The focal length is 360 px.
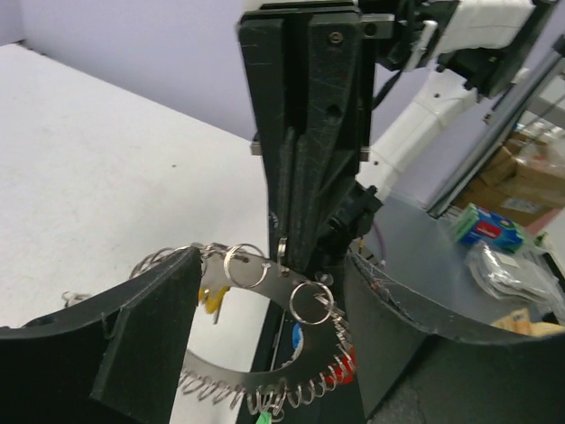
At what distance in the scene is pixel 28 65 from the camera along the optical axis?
0.73m

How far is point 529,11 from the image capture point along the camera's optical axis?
390 mm

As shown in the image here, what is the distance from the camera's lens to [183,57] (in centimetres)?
77.3

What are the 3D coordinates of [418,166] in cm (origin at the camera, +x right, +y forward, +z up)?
(31.2, 81.4, 10.4)

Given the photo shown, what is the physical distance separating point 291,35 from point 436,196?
752mm

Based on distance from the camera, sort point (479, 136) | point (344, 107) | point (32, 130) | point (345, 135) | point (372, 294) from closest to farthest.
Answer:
point (372, 294), point (344, 107), point (345, 135), point (32, 130), point (479, 136)

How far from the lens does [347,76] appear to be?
163 mm

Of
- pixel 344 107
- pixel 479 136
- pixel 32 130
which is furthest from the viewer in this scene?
pixel 479 136

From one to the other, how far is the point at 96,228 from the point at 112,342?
47.6cm

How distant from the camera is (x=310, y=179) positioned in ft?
0.58

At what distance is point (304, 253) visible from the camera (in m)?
0.18

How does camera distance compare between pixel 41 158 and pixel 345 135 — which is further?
pixel 41 158

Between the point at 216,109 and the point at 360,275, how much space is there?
0.78 meters

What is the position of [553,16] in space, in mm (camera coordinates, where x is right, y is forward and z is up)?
(462, 604, 333)

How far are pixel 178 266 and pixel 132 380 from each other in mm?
42

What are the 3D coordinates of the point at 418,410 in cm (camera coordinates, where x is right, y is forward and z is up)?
(2.6, 6.6, -3.8)

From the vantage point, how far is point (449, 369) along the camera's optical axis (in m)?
0.05

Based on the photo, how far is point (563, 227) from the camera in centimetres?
256.5

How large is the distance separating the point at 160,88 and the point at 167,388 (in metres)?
0.84

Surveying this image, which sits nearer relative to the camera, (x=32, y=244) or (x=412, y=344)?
(x=412, y=344)

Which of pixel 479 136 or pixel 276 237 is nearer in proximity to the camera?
pixel 276 237

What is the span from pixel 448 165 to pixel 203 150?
53.9 cm

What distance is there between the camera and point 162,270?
4.48 inches
